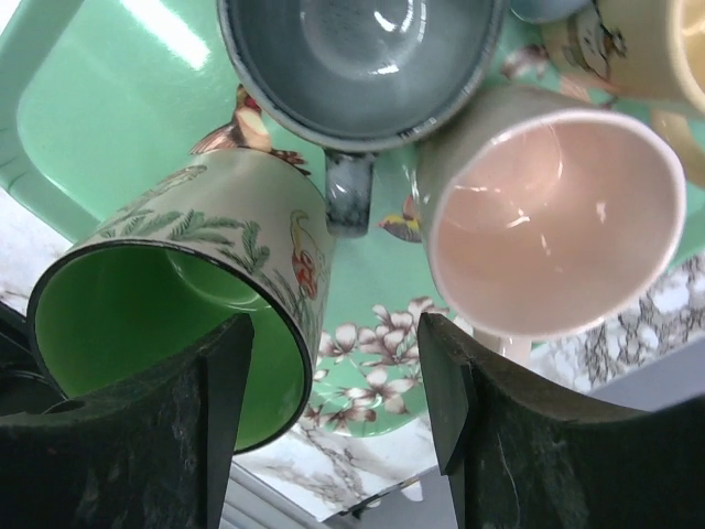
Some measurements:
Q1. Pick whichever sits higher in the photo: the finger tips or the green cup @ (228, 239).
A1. The green cup @ (228, 239) is higher in the photo.

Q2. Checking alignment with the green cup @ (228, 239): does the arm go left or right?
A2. Left, judging by the image.

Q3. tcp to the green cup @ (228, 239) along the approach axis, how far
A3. About 0.019 m along the axis.

